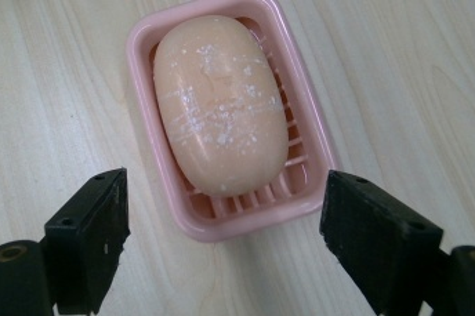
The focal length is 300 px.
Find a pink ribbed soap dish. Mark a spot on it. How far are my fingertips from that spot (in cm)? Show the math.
Where the fingertips would meet: pixel (219, 182), depth ≈ 11.2 cm
Pink ribbed soap dish: pixel (312, 138), depth ≈ 14.8 cm
Forward = object depth − fingertip depth = 14.8 − 11.2 = 3.6 cm
Right of the fingertips ≈ 4.9 cm
Down from the fingertips ≈ -2.0 cm
Total distance = √(forward² + right² + down²) = √(3.6² + 4.9² + (-2.0)²) = 6.4 cm
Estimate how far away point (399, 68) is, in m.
0.181
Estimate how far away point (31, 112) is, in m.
0.191
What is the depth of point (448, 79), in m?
0.178
